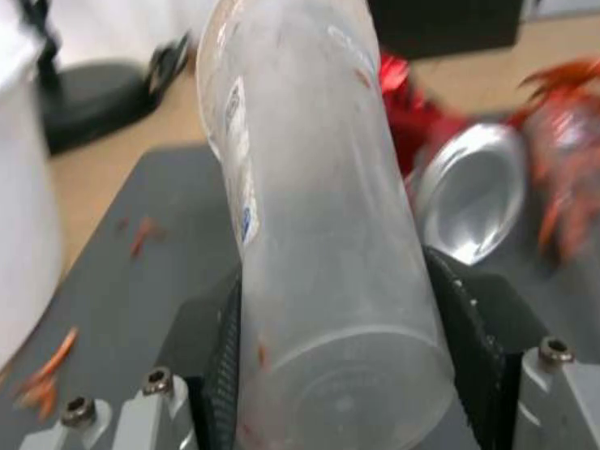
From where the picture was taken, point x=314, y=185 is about 10.7 cm away.
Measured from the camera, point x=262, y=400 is 9.6 cm away.
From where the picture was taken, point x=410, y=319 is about 9.3 cm away.
